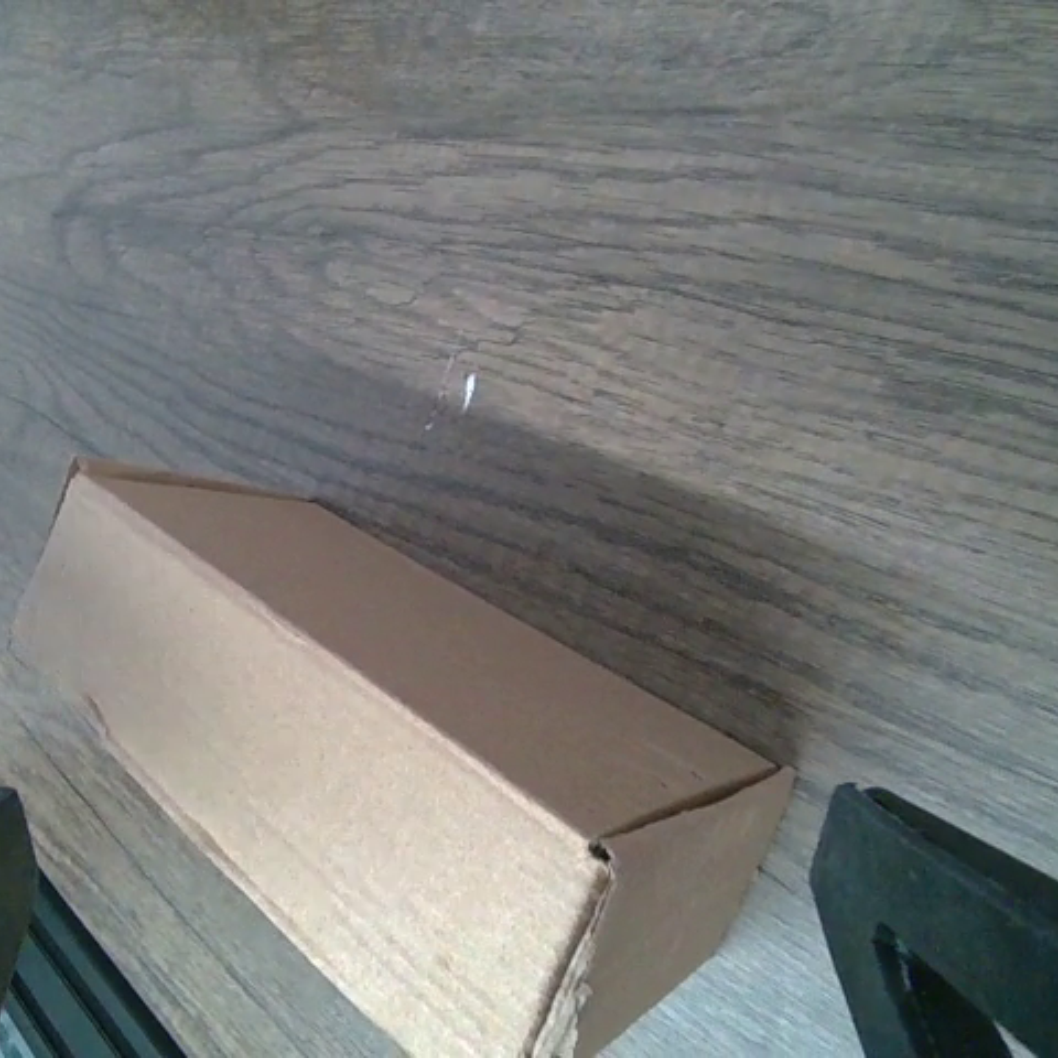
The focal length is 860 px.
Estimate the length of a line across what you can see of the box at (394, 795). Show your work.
Physical size ≈ 19.2 cm
Edges: (28, 588), (695, 966)
Size in pixels = √((695 - 28)² + (966 - 588)²) = 767 px
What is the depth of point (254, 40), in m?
0.36
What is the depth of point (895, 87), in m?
0.20
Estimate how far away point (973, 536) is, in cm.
18.2
